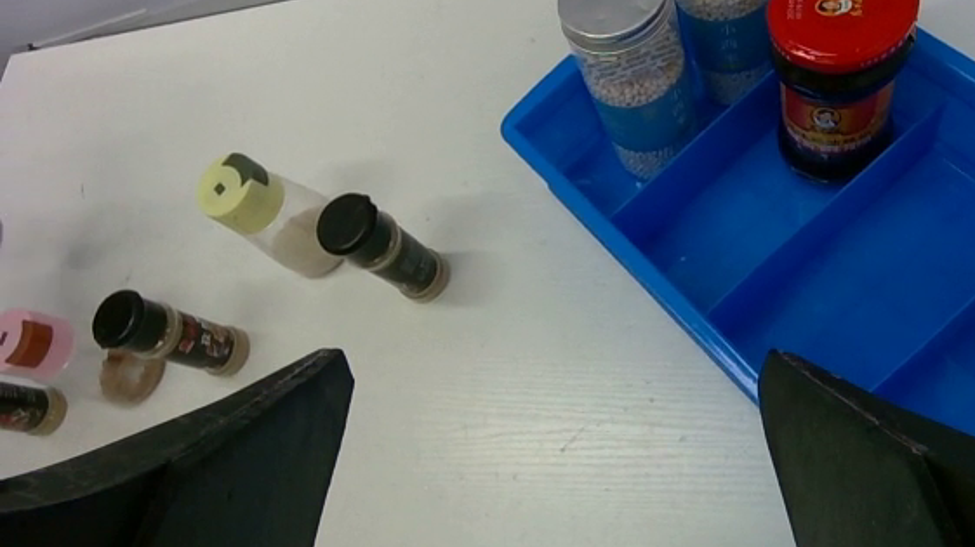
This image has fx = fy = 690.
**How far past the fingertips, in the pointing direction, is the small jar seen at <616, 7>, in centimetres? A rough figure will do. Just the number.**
24

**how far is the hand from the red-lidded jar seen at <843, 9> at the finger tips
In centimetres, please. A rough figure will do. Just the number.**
25

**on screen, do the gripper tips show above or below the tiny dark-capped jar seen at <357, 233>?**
below

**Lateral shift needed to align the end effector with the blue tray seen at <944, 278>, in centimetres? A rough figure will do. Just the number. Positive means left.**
-22

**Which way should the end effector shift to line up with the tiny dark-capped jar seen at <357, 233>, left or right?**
left

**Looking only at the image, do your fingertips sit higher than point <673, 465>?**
yes

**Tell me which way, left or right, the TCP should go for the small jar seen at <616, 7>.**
right

